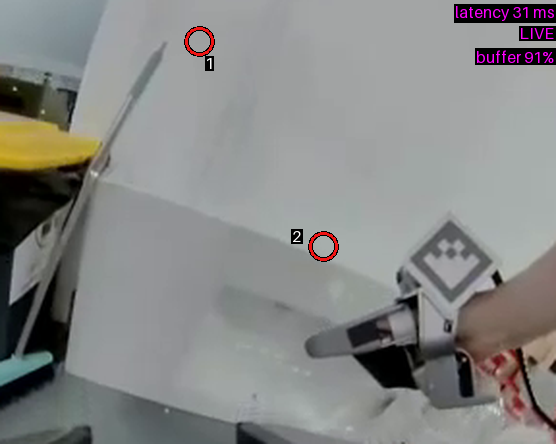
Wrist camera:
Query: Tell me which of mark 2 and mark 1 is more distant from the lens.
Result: mark 2
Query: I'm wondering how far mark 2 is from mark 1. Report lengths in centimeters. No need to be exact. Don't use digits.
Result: fifty-seven centimetres
